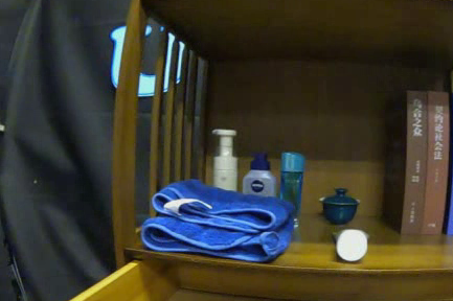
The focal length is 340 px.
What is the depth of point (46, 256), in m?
1.109
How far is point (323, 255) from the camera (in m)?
0.419
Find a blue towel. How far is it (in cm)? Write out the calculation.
Pixel: (219, 208)
Opposite edges: (156, 193), (287, 222)
Apparent size = √((287 − 156)² + (222 − 193)²) = 134 px
Real size ≈ 17.2 cm
Distance = focal length × real size ÷ apparent size = 340 × 17.2 ÷ 134 = 43.6 cm
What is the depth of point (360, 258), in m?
0.406
